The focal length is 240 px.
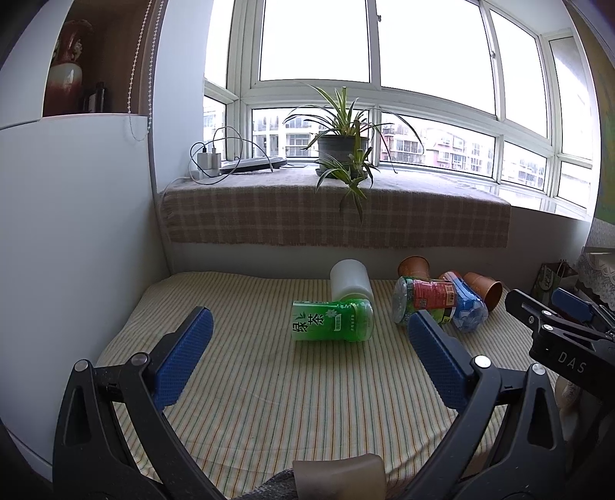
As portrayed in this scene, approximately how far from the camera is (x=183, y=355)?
0.075 m

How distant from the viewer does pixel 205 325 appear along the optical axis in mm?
96

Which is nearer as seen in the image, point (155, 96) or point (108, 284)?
point (108, 284)

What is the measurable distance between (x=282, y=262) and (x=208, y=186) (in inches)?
9.70

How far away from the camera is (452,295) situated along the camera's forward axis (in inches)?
12.83

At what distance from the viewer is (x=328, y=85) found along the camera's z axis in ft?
3.310

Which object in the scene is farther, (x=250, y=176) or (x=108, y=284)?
(x=250, y=176)

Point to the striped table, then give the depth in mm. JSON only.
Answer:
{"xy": [269, 385], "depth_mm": 264}

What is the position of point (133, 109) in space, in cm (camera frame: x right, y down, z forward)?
(-41.0, -31.4, 37.3)

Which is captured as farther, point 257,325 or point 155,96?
point 155,96

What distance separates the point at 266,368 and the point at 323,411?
102mm

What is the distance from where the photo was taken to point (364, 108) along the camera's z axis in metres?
1.057

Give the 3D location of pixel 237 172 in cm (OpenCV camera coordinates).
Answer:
(-22.6, -22.8, 71.0)

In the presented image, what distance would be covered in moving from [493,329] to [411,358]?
0.201 metres

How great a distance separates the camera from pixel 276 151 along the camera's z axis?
1.197m

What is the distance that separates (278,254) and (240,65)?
1.061 meters

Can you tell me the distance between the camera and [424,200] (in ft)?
1.569

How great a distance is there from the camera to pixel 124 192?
0.378 metres
